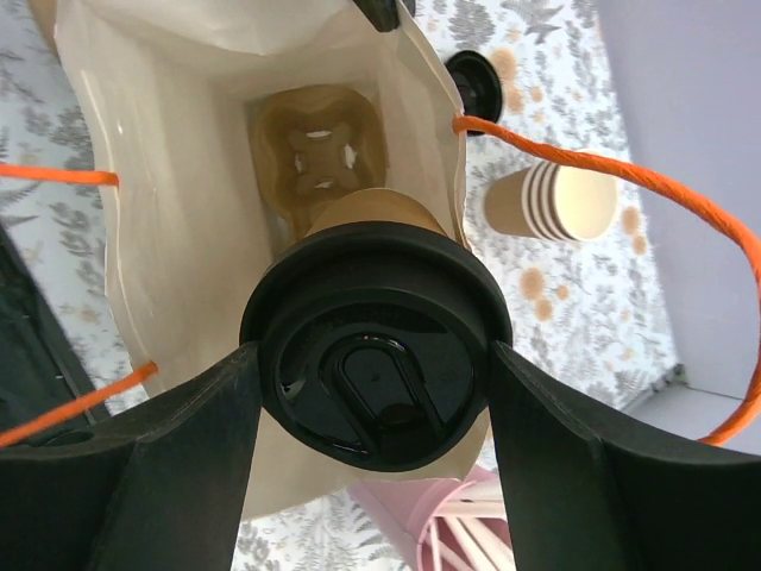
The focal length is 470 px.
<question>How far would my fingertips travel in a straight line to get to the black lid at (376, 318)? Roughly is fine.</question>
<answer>about 2 cm</answer>
